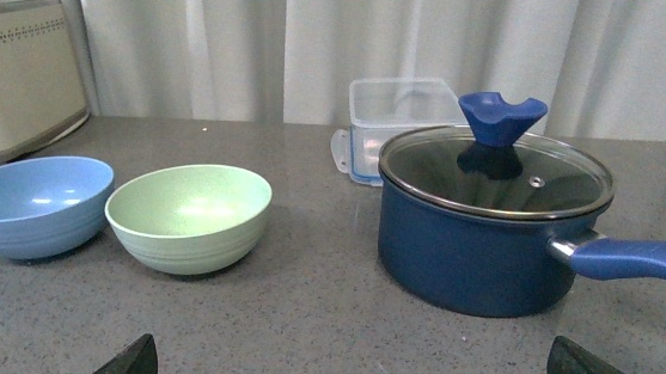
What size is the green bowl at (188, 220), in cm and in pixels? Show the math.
Real size: about 12.4 cm
Opposite edges: (108, 219), (267, 219)
Apparent size = 267 - 108 = 159 px
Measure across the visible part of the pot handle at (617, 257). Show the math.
Real size: about 2.3 cm
Opposite edges: (616, 278), (619, 240)
Apparent size = sqrt((619 - 616)^2 + (278 - 240)^2) = 38 px
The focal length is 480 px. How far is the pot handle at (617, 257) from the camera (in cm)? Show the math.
Distance = focal length * real size / apparent size = 480 * 2.3 / 38 = 29.1 cm
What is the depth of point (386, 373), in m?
0.300
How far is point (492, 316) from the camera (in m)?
0.342
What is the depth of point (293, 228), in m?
0.457
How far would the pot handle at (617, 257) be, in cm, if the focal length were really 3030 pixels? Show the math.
Distance = focal length * real size / apparent size = 3030 * 2.3 / 38 = 183.4 cm
